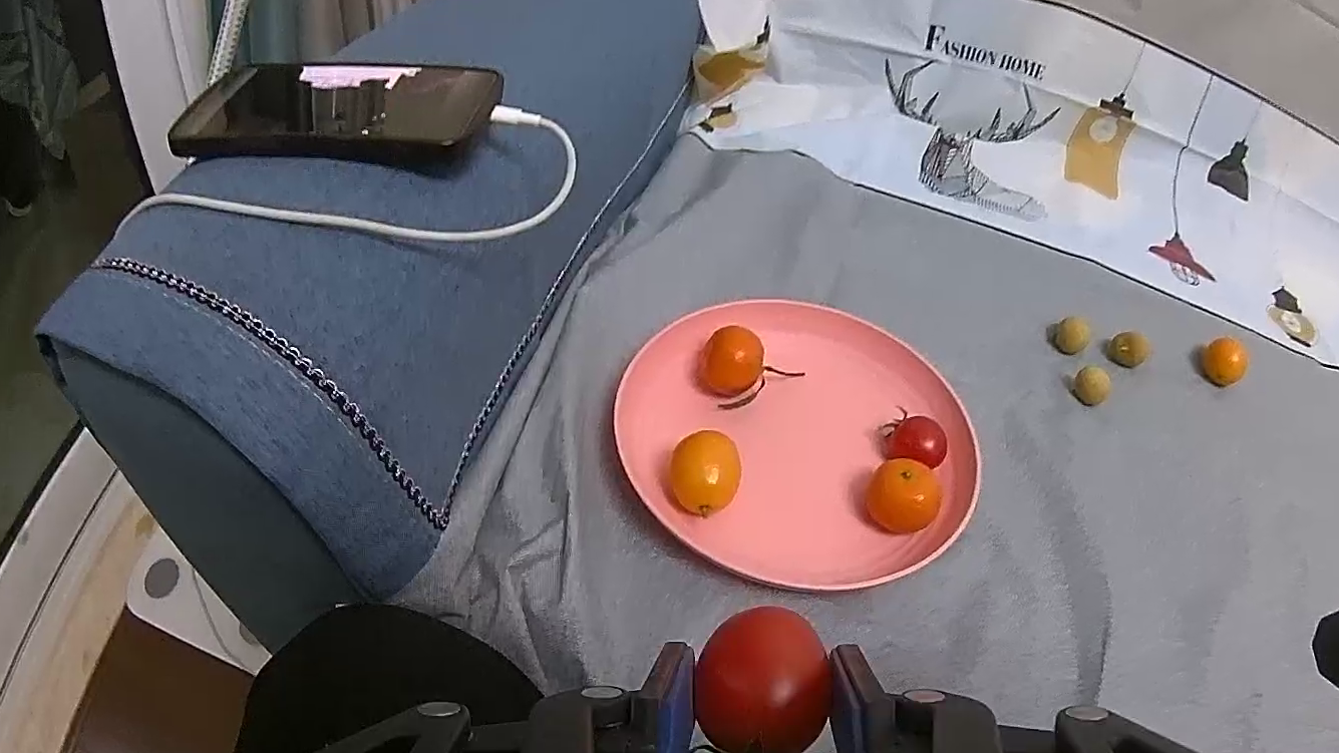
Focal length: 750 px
nearest pick (the small red tomato seen at 915,441, the blue cushion) - The blue cushion
the pink plate - width - 19.6 centimetres
farther from camera (the pink plate vs the big red tomato seen at 763,681) - The pink plate
distance camera to the phone - 26.4 centimetres
